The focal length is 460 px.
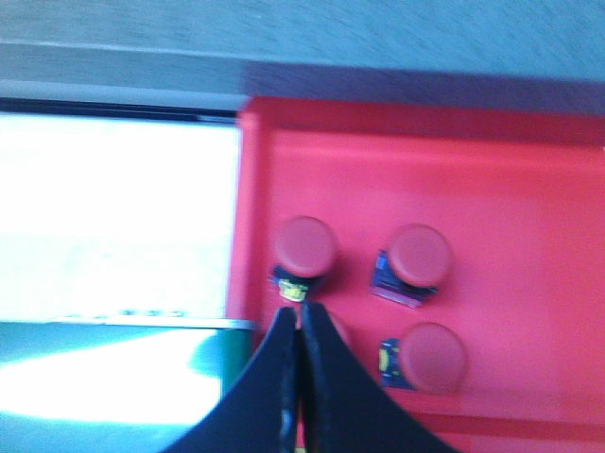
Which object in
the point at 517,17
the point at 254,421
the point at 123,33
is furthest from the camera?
the point at 517,17

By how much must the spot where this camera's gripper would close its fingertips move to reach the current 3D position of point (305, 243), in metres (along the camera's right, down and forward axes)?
(0.001, -0.015, 0.160)

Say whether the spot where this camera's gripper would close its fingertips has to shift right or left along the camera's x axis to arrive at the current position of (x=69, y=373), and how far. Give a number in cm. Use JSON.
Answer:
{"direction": "left", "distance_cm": 12.6}

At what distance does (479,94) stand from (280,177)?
0.159 metres

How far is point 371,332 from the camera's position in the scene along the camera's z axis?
33.6cm

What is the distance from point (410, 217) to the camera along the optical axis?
1.214 feet

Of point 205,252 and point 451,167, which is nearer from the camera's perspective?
point 205,252

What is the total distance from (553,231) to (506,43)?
0.152m

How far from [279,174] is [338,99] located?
0.078 m

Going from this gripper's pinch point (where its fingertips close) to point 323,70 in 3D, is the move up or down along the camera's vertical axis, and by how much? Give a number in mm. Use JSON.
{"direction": "up", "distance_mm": 128}

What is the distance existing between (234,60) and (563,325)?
0.984ft

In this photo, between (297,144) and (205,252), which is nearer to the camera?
(205,252)

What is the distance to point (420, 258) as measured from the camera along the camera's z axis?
27.8 cm

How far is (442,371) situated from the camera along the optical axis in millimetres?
254

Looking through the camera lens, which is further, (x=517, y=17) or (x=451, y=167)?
(x=451, y=167)

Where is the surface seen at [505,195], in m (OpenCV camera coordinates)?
(0.167, -0.016, 0.380)

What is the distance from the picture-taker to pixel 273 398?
0.247 ft

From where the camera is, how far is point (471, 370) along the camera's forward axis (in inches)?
12.95

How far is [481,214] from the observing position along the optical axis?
0.373 metres

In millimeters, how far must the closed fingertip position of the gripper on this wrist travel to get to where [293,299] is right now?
190

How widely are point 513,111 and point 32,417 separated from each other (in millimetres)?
368

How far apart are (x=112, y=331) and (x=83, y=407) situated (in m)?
0.040

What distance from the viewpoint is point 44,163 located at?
0.376 metres

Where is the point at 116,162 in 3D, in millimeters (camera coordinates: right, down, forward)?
(-148, -43, 379)

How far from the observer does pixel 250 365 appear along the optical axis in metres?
0.087

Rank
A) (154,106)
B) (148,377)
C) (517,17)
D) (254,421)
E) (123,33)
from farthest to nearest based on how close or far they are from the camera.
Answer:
1. (154,106)
2. (517,17)
3. (123,33)
4. (148,377)
5. (254,421)

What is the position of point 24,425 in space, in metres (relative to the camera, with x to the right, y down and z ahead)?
(-0.142, 0.108, 0.241)
